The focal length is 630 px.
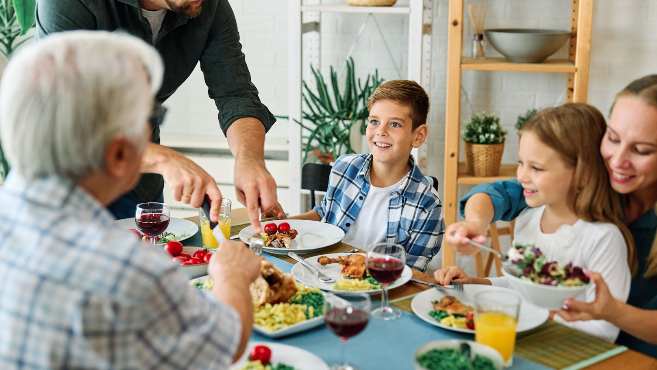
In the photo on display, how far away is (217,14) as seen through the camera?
2371mm

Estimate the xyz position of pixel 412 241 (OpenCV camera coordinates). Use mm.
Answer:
(292, 198, 2191)

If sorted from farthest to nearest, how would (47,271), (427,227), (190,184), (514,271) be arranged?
(427,227) > (190,184) > (514,271) > (47,271)

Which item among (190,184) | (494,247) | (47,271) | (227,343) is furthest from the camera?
(494,247)

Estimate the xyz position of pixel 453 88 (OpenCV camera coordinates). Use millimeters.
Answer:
(612, -468, 3078)

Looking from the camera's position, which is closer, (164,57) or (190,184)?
(190,184)

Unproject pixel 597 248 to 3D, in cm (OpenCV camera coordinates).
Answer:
(64, 15, 151)

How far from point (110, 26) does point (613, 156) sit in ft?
5.32

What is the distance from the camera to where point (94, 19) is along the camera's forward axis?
2066 mm

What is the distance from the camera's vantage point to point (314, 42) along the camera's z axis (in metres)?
3.68

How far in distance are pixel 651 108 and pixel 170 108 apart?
135 inches

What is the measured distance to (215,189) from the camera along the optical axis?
1.70 meters

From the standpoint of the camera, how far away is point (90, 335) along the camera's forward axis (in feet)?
2.61

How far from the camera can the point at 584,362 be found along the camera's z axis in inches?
49.5

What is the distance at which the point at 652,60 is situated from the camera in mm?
3352

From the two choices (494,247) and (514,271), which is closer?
(514,271)

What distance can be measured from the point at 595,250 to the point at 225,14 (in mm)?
1577

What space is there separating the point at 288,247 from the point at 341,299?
0.69 meters

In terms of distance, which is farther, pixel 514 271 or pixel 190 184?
pixel 190 184

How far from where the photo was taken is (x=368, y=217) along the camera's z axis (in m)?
2.33

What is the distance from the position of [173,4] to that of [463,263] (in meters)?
2.41

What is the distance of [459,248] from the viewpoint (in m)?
1.50

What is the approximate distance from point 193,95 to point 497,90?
2015mm
